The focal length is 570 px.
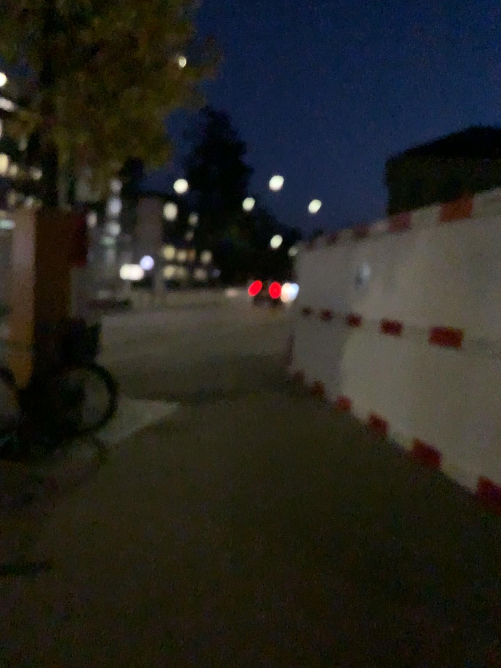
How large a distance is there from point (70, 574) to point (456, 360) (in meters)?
3.10

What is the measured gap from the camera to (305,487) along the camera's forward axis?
12.8 feet

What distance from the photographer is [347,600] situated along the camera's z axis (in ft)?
8.27

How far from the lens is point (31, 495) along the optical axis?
3549 millimetres

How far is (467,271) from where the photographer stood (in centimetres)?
425

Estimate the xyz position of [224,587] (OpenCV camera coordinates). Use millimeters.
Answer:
(-114, 1183, 2586)

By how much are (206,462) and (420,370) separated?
6.63 feet

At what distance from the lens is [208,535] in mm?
3109

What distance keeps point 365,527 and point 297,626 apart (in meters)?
1.09

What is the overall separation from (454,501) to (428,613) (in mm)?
1488

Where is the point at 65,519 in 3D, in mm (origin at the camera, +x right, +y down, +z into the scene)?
(-1046, 1093, 3232)

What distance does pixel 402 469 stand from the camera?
4.42 metres

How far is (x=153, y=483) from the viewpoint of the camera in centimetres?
386

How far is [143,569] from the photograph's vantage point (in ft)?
8.89

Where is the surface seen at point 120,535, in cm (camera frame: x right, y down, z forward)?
(-70, 112, 306)

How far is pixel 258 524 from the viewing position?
3.27 m
